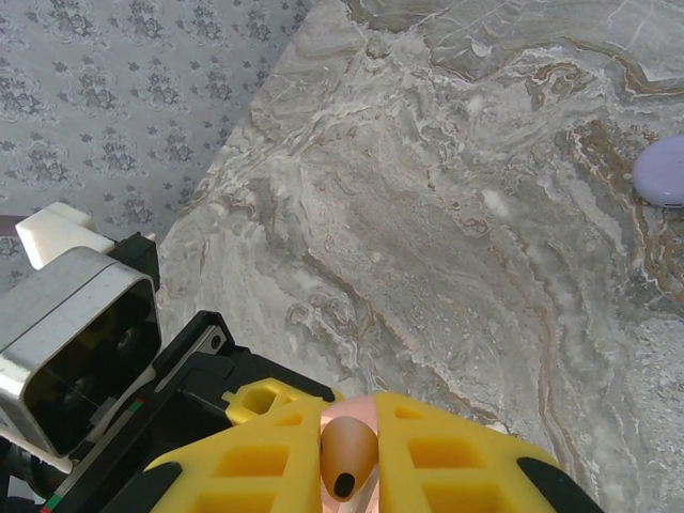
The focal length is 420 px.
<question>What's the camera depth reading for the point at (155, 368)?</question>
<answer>approx. 164 mm</answer>
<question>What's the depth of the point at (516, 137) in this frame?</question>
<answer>approx. 356 mm</answer>
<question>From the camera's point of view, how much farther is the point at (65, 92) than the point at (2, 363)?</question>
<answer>approx. 433 mm</answer>
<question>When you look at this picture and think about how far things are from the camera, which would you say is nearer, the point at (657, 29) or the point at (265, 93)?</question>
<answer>the point at (657, 29)</answer>
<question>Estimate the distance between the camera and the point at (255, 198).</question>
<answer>approx. 531 mm</answer>
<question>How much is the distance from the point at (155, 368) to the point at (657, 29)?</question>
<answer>approx. 420 mm</answer>
